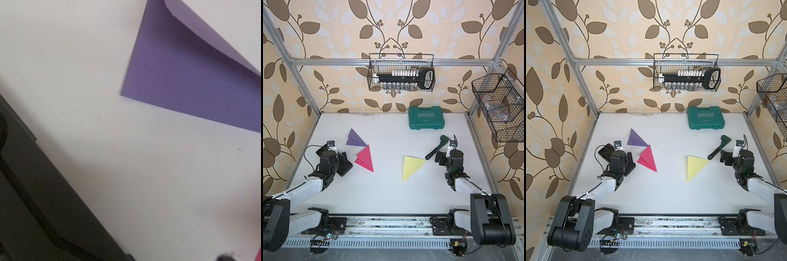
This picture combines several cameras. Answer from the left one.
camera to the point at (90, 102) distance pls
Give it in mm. It's 220 mm away.
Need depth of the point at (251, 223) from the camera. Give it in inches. Close to 7.6 in.
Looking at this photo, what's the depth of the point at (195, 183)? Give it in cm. 20.2 cm from the camera.
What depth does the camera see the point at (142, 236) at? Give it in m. Depth: 0.185 m.
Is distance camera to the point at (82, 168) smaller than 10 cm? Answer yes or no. no
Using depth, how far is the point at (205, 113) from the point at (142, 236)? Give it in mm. Looks like 96 mm.
